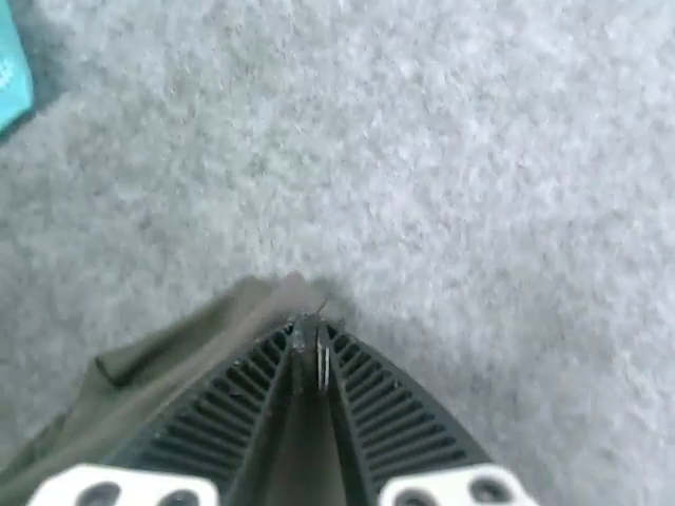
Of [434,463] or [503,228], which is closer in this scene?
[434,463]

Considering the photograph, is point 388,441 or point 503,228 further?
point 503,228

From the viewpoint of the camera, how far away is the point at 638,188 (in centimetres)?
18.4

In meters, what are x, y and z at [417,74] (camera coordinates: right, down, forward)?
(0.032, -0.067, 0.183)

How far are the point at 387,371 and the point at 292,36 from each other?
133 millimetres

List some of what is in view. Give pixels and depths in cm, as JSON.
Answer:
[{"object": "dark shirt", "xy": [179, 353], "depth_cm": 14.8}]

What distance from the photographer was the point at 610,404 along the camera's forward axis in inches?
6.67

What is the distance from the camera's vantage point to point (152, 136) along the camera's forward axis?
168 millimetres

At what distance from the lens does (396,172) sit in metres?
0.175

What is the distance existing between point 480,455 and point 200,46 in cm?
16.3

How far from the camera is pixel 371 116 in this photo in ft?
0.584

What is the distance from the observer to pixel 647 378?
0.565 ft

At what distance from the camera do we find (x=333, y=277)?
167 millimetres

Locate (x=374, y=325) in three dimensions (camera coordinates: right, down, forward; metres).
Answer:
(0.014, 0.026, 0.165)

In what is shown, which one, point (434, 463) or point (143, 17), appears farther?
point (143, 17)

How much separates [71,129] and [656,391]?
0.227 metres

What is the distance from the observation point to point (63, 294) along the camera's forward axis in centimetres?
15.7

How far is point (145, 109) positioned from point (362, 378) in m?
0.124
